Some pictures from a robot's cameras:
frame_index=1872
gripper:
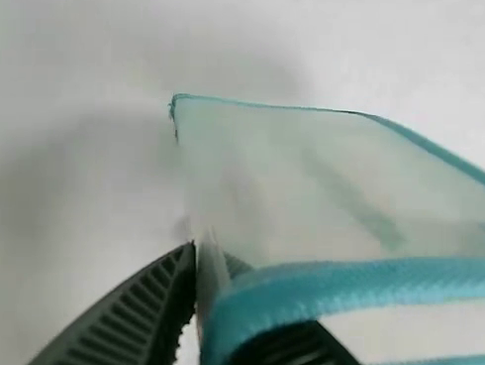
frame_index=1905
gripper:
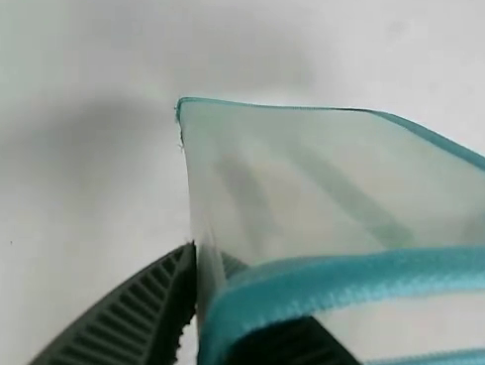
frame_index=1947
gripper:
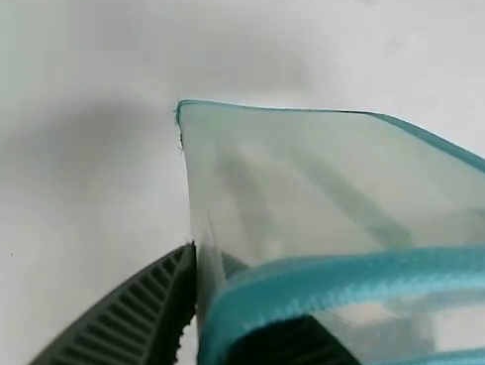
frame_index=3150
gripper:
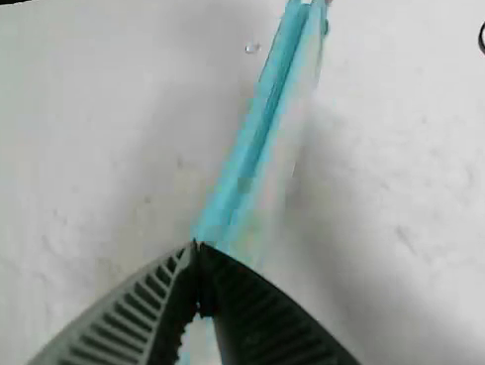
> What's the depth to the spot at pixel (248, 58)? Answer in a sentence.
From the viewpoint of this photo, the spot at pixel (248, 58) is 454 mm away.
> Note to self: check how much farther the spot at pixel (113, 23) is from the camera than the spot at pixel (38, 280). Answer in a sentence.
The depth of the spot at pixel (113, 23) exceeds that of the spot at pixel (38, 280) by 142 mm.
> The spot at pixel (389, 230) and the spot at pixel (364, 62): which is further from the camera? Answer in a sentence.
In terms of distance to the camera, between the spot at pixel (389, 230) and the spot at pixel (364, 62) the larger belongs to the spot at pixel (364, 62).
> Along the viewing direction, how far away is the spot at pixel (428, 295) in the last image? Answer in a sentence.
The spot at pixel (428, 295) in the last image appears at a camera distance of 338 mm.
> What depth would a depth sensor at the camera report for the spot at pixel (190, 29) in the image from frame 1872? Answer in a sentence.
The estimated depth of the spot at pixel (190, 29) in the image from frame 1872 from the camera is 356 mm.
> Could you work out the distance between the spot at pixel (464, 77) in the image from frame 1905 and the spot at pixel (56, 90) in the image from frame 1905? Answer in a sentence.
From the spot at pixel (464, 77) in the image from frame 1905 to the spot at pixel (56, 90) in the image from frame 1905 it is 334 mm.
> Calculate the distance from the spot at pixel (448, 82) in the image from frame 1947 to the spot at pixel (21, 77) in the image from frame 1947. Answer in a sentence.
The spot at pixel (448, 82) in the image from frame 1947 and the spot at pixel (21, 77) in the image from frame 1947 sit about 352 mm from each other.
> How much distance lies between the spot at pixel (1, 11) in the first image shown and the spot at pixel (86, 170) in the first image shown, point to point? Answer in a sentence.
Between the spot at pixel (1, 11) in the first image shown and the spot at pixel (86, 170) in the first image shown, the distance is 144 mm.
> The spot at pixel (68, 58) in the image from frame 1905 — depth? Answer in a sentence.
The z-distance from the camera to the spot at pixel (68, 58) in the image from frame 1905 is 334 mm.
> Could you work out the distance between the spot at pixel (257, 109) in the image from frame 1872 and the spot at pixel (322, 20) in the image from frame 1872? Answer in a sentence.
As the crow flies, the spot at pixel (257, 109) in the image from frame 1872 to the spot at pixel (322, 20) in the image from frame 1872 is 103 mm.
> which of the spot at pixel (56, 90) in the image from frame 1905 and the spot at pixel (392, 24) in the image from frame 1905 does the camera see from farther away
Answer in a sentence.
Between the spot at pixel (56, 90) in the image from frame 1905 and the spot at pixel (392, 24) in the image from frame 1905, the greater distance from the camera belongs to the spot at pixel (392, 24) in the image from frame 1905.
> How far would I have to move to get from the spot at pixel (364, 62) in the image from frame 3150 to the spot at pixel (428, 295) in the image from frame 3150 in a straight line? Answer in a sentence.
As the crow flies, the spot at pixel (364, 62) in the image from frame 3150 to the spot at pixel (428, 295) in the image from frame 3150 is 233 mm.
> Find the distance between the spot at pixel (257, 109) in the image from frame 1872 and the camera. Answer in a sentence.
Along the camera's viewing axis, the spot at pixel (257, 109) in the image from frame 1872 is 346 mm out.
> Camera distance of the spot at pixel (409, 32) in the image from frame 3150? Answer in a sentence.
Judging by eye, the spot at pixel (409, 32) in the image from frame 3150 is 476 mm from the camera.
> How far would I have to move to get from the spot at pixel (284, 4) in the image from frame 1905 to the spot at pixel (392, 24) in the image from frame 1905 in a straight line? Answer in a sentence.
A straight line from the spot at pixel (284, 4) in the image from frame 1905 to the spot at pixel (392, 24) in the image from frame 1905 would be 95 mm long.
